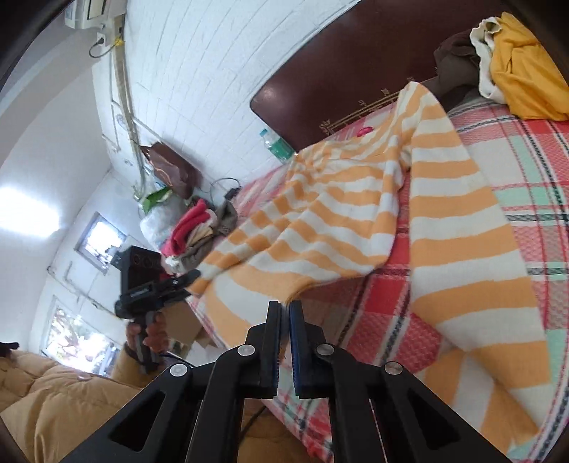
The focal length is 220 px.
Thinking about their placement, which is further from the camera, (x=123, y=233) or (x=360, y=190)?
(x=123, y=233)

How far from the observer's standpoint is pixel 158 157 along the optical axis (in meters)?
1.045

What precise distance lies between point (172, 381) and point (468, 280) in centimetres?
18.0

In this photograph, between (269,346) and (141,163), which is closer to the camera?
(269,346)

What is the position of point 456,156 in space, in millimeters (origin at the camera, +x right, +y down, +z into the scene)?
(194, -105, 175)

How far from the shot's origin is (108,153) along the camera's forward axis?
5.312ft

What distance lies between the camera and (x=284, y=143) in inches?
28.16

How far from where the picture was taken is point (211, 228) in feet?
1.811

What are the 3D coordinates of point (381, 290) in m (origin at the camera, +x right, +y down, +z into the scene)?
(0.090, 0.039, 0.191)

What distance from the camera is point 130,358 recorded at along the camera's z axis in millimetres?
267

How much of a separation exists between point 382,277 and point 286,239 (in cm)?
11.5

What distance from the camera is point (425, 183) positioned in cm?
18.4

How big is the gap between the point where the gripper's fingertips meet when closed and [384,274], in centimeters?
11.8

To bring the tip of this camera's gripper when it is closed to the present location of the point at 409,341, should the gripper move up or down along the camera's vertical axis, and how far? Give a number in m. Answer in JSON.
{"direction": "down", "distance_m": 0.034}

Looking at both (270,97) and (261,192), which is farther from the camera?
(261,192)

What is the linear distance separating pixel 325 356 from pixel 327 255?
0.471ft

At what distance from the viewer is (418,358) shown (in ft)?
0.405

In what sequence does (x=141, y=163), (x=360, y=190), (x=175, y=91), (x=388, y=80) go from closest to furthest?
(x=360, y=190) < (x=388, y=80) < (x=175, y=91) < (x=141, y=163)

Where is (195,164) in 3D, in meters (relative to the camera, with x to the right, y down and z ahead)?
(-0.532, -0.503, 1.156)

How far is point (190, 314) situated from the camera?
1.440 metres

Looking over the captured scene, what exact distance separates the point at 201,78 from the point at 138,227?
7.178ft

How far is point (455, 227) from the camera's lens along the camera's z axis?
0.484 ft

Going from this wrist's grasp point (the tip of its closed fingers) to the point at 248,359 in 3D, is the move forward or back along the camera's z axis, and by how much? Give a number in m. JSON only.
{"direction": "back", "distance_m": 0.054}

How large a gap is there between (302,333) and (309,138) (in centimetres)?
69.3

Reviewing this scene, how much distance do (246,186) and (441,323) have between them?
3.481ft

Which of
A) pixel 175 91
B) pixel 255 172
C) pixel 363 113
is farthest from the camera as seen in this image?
pixel 255 172

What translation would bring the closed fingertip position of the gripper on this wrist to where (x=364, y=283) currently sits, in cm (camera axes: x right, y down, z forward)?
(7.9, -0.1, 8.2)
